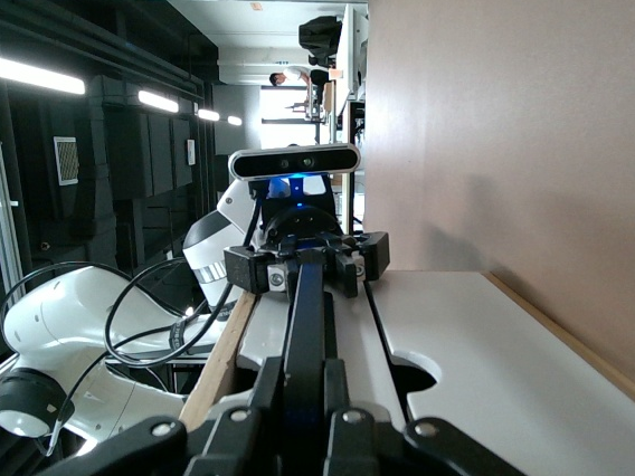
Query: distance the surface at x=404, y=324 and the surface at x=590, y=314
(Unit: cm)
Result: ~10.4 centimetres
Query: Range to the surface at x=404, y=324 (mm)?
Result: ~251 millimetres
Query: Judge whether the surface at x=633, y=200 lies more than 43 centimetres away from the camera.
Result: No
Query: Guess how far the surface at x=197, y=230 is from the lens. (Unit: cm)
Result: ~48.3 centimetres
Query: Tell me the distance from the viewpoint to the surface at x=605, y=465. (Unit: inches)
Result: ~5.6 inches
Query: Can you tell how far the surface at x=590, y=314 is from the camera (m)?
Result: ~0.235 metres
